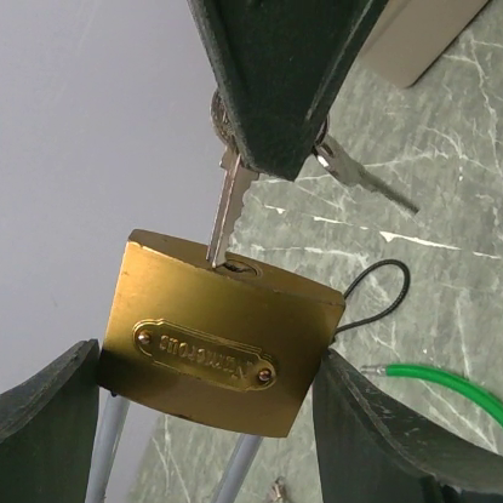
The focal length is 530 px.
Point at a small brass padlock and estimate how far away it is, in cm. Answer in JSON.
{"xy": [218, 332], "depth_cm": 13.2}
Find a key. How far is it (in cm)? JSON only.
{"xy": [347, 170], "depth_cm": 13.4}
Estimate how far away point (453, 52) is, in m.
0.561
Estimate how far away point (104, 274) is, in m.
0.721
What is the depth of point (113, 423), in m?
0.139
